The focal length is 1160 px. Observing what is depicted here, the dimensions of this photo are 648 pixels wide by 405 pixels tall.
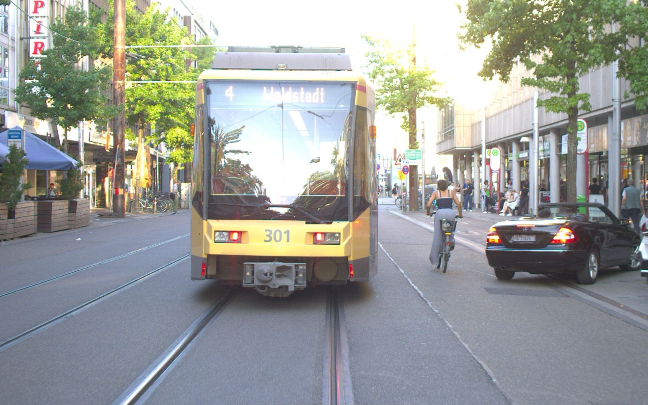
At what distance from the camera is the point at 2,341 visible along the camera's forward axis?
11479 millimetres

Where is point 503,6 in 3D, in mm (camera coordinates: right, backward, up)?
(3781, -24096, 3980)

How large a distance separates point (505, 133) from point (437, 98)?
9.25 meters

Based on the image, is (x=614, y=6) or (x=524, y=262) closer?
(x=524, y=262)

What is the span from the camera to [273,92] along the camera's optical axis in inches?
570

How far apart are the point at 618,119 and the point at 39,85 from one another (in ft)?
69.5

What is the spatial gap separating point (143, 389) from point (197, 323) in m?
4.03

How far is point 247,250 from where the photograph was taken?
13701mm

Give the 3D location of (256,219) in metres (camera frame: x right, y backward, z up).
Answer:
(-0.78, -13.90, -0.25)

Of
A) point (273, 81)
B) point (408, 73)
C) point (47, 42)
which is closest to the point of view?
point (273, 81)

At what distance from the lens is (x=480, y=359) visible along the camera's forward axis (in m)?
10.5

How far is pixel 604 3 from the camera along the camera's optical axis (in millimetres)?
23957

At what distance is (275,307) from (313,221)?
1250 millimetres

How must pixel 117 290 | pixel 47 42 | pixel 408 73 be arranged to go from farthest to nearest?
pixel 408 73 → pixel 47 42 → pixel 117 290

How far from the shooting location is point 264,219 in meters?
13.9

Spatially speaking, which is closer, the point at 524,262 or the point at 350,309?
the point at 350,309

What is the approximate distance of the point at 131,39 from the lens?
5036 centimetres

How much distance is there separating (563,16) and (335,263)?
41.6ft

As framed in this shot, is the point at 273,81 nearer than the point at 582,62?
Yes

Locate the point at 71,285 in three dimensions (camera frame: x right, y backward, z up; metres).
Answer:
(-3.83, -17.71, -1.33)

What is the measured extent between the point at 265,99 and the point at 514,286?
21.1 ft

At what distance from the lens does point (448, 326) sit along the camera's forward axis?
1281 cm

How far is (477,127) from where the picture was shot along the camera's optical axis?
73938 millimetres
